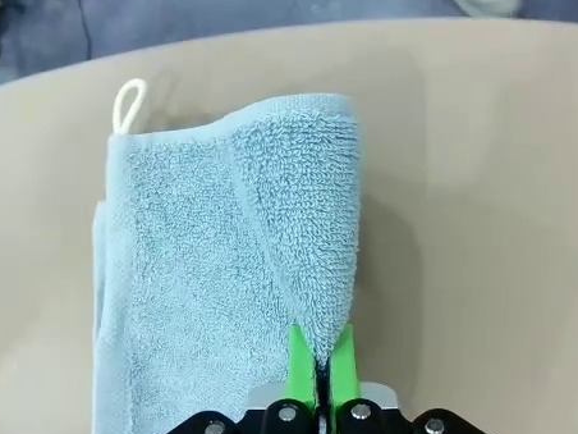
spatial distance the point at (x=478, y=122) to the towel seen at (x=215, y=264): 13.0 centimetres
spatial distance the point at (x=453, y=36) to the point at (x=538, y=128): 5.9 centimetres
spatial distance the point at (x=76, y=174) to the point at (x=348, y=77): 17.7 centimetres
